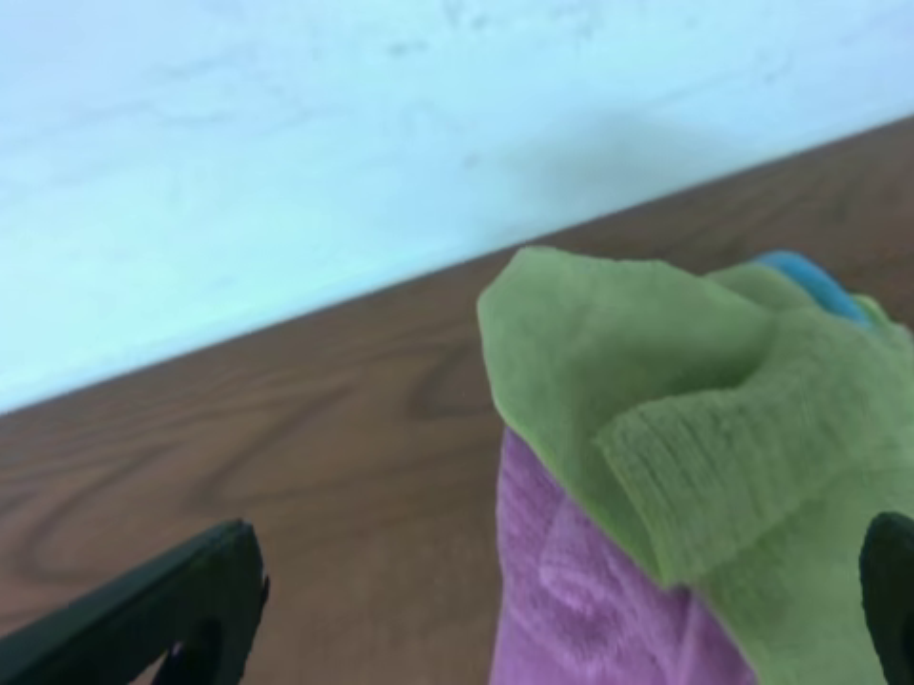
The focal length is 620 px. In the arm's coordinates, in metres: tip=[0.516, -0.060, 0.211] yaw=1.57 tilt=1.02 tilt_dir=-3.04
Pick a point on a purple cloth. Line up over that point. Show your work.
Purple cloth: at (591, 630)
Spot straight below the gripper: (619, 669)
Gap right in the image ≈ -0.011 m
Gap up in the image ≈ 0.015 m
Image right, in the arm's axes = (cos(yaw), sin(yaw)) = (cos(1.57), sin(1.57)) = (0.001, 1.000)
Image up, in the arm's axes = (-sin(yaw), cos(yaw)) = (-1.000, 0.001)
Move = gap right × image right + gap up × image up = -0.011 × (0.001, 1.000) + 0.015 × (-1.000, 0.001) = (-0.015, -0.011) m
New position = tip + move = (0.516, -0.060) + (-0.015, -0.011) = (0.501, -0.071) m
Length of the move = √((-0.015)² + (-0.011)²) = 0.019 m
Already lined up (within 0.02 m)? 0.019 < 0.02, so yes
